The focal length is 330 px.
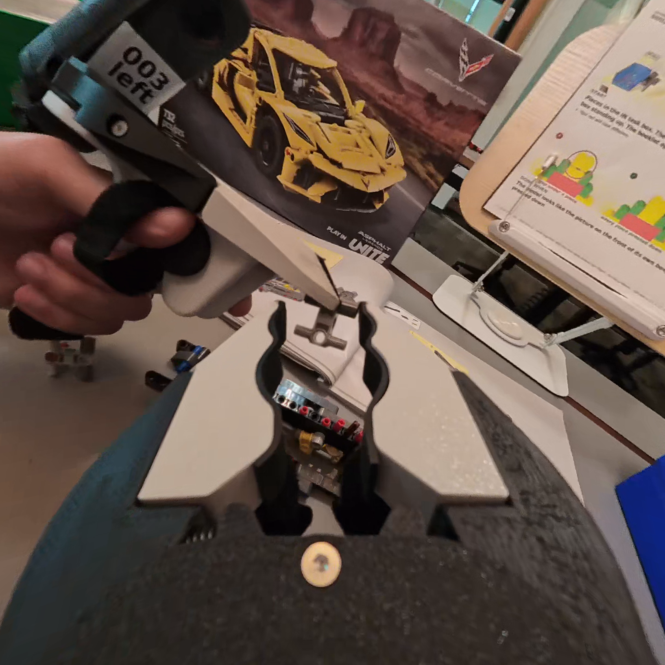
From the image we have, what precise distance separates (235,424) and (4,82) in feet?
1.53

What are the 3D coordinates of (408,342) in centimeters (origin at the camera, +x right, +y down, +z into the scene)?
(2.5, 0.4, 10.7)

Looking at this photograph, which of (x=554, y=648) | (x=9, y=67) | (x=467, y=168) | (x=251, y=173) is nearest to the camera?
(x=554, y=648)

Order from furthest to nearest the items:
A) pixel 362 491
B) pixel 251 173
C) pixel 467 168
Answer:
pixel 467 168 → pixel 251 173 → pixel 362 491

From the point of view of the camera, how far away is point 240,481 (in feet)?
0.21

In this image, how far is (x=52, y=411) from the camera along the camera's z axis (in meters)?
0.18

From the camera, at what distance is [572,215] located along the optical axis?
374 mm

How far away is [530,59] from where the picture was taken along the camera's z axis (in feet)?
9.56

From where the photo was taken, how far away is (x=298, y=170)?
1.424ft

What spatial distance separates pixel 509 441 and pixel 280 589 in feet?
0.18

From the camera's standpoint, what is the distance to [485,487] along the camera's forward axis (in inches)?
2.52

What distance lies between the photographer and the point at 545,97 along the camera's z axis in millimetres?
379

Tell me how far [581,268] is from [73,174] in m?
0.45

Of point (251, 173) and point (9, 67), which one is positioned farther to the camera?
point (251, 173)

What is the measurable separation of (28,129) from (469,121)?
37.5 centimetres

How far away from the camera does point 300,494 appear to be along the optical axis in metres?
0.20

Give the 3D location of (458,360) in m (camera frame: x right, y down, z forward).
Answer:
(0.151, 0.035, 0.396)

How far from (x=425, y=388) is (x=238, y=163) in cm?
46.8

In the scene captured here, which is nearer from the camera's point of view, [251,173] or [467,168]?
[251,173]

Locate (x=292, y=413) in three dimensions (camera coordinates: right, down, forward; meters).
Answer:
(-0.026, 0.053, 0.210)

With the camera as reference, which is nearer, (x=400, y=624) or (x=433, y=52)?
(x=400, y=624)

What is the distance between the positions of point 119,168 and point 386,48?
13.62 inches

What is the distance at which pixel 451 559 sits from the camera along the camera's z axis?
0.05 metres
